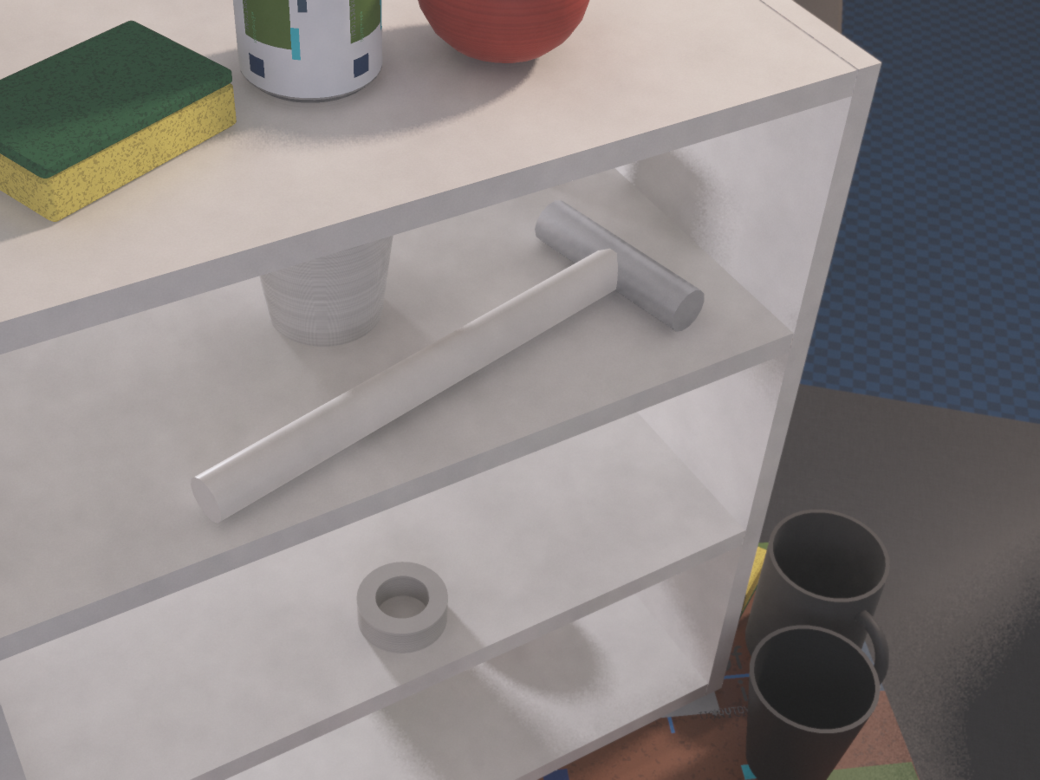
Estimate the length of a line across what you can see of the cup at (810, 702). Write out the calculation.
True size ≈ 8.4 cm
Edges: (748, 700), (876, 706)
Apparent size = √((876 − 748)² + (706 − 700)²) = 128 px
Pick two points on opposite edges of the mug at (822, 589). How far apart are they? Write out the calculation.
True size ≈ 8.4 cm
Edges: (760, 576), (878, 602)
Apparent size = √((878 − 760)² + (602 − 576)²) = 121 px
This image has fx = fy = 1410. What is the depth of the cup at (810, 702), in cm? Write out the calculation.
Depth = focal length × true size ÷ apparent size = 1410 × 8.4 ÷ 128 = 92.5 cm
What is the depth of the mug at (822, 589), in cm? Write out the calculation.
Depth = focal length × true size ÷ apparent size = 1410 × 8.4 ÷ 121 = 97.9 cm
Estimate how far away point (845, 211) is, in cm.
255.1
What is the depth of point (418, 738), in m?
0.984
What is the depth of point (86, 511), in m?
0.676
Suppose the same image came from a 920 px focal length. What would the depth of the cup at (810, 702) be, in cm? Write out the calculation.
Depth = focal length × true size ÷ apparent size = 920 × 8.4 ÷ 128 = 60.4 cm
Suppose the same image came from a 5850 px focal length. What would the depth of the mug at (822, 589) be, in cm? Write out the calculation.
Depth = focal length × true size ÷ apparent size = 5850 × 8.4 ÷ 121 = 406.1 cm
